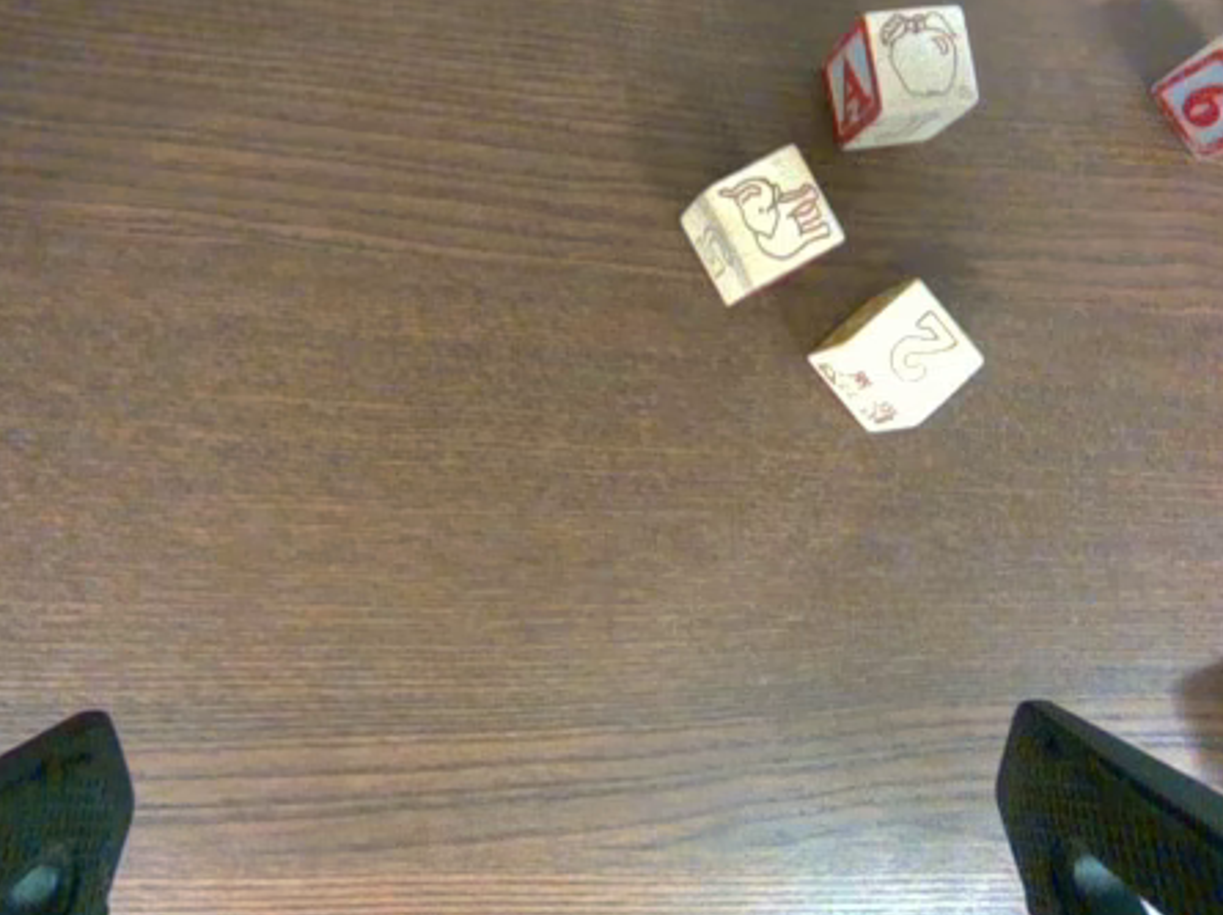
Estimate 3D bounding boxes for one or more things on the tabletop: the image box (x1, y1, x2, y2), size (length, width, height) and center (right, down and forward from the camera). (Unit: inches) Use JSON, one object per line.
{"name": "wooden toy block", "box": [682, 146, 844, 305], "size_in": [1.3, 1.2, 1.2], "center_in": [1.6, -2.5, 10.3]}
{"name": "wooden toy block", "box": [808, 280, 984, 431], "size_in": [1.4, 1.4, 1.2], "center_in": [3.1, -1.1, 10.4]}
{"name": "wooden toy block", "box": [824, 5, 978, 151], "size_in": [1.4, 1.3, 1.2], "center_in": [3.3, -4.3, 10.6]}

